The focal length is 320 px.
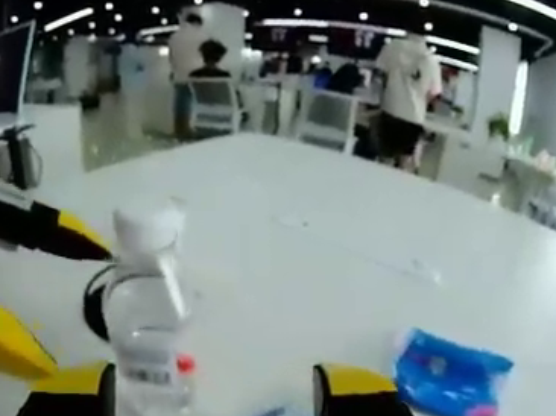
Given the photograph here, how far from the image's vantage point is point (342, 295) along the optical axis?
0.38m

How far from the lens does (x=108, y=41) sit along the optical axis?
13.278 ft

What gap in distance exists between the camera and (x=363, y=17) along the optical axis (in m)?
4.43

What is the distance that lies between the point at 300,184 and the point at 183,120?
3.08 metres

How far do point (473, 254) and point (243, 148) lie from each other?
724mm

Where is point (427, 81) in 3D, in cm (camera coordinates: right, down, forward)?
(124.5, -100.7, 226.4)

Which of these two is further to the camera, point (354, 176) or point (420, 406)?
point (354, 176)

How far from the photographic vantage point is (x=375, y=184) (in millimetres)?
822

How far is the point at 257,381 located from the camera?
252mm

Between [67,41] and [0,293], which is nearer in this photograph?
[0,293]

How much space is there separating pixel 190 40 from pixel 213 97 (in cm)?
103.0

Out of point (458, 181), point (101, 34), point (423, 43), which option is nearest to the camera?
point (423, 43)

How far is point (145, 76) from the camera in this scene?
361.7 centimetres

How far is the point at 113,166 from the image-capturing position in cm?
71.8

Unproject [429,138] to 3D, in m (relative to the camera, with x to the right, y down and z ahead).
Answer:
(1.446, -0.648, 2.762)

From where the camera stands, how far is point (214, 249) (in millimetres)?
439

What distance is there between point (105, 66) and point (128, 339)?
5.25 m

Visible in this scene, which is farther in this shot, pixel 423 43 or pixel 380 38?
pixel 380 38

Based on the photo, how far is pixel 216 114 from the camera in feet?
9.39

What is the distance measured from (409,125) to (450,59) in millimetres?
3158

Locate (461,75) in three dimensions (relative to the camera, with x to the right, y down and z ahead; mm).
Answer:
(3118, -2158, 4377)

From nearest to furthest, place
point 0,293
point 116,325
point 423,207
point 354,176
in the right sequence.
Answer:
point 116,325 < point 0,293 < point 423,207 < point 354,176

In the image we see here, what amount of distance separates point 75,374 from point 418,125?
277.3 centimetres
